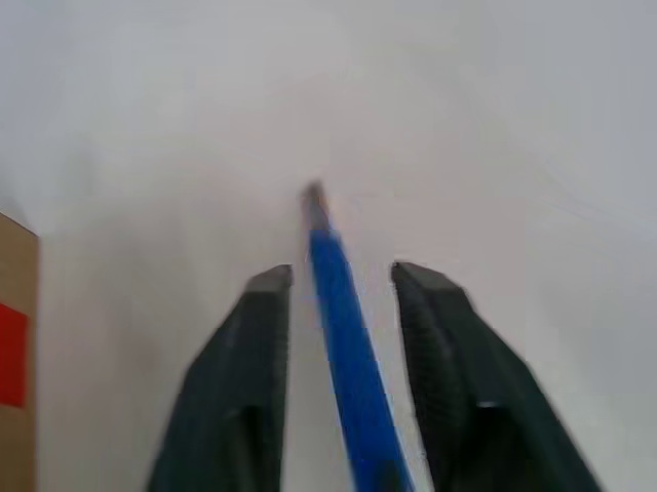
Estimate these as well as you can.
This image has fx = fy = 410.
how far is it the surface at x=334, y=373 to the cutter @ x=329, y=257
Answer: ~3.9 cm
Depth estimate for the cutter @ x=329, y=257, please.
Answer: ~13.2 cm
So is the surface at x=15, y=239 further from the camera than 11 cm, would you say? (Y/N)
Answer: Y
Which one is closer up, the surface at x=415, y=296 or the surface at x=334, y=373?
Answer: The surface at x=415, y=296
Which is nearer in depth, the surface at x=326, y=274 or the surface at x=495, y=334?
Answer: The surface at x=495, y=334
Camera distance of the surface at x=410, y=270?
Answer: ~9.1 cm
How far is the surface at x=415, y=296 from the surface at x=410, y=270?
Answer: ~1.1 cm
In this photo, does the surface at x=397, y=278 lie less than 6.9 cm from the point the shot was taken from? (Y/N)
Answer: N
